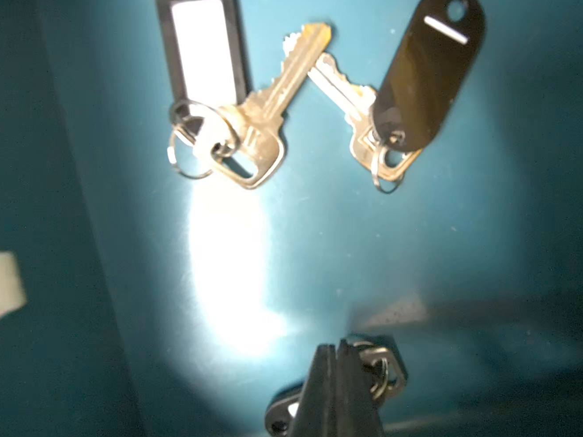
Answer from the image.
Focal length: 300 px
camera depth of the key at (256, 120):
4 inches
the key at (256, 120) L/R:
Left
